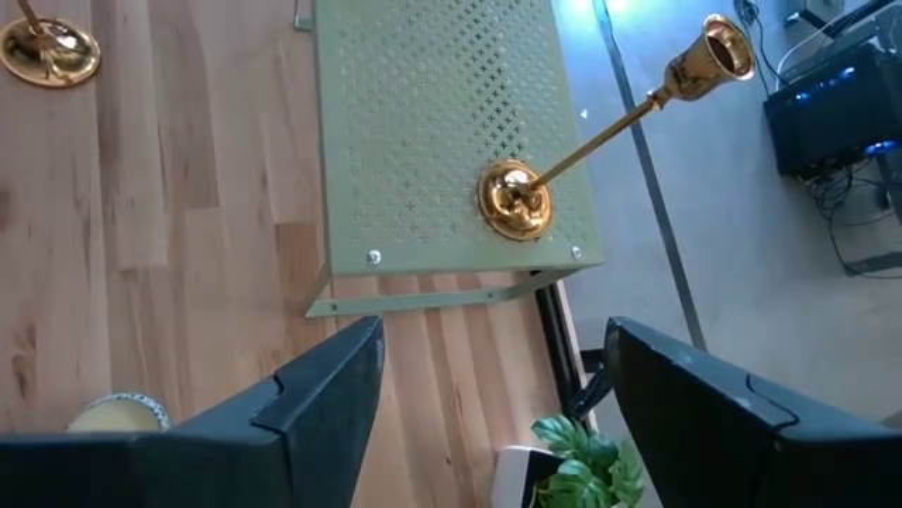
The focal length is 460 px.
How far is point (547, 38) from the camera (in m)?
0.432
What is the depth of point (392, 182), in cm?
32.8
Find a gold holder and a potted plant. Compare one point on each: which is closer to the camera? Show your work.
Gold holder: at (715, 62), depth ~ 19.7 cm
Potted plant: at (587, 474), depth ~ 36.4 cm
Compare the depths: 19.7 < 36.4
Closer: gold holder
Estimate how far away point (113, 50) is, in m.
0.412
